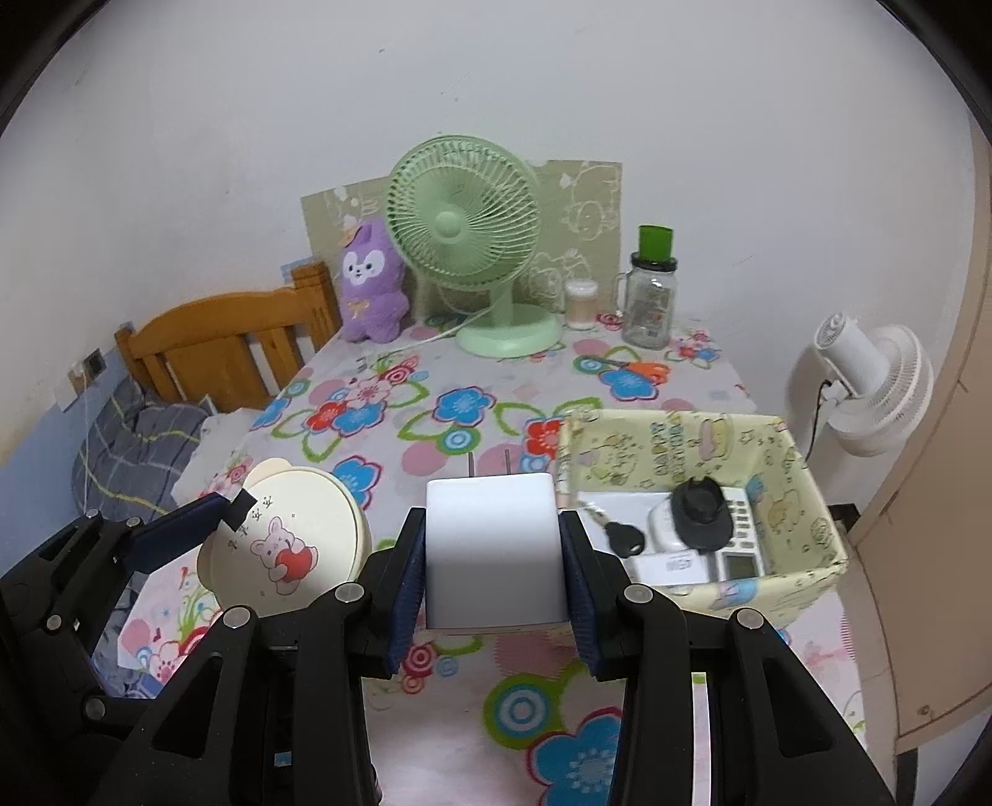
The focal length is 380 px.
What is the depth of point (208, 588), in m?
0.113
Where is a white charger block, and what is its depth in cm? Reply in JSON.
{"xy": [494, 541], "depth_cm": 10.1}
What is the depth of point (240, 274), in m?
0.690
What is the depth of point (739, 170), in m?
0.442
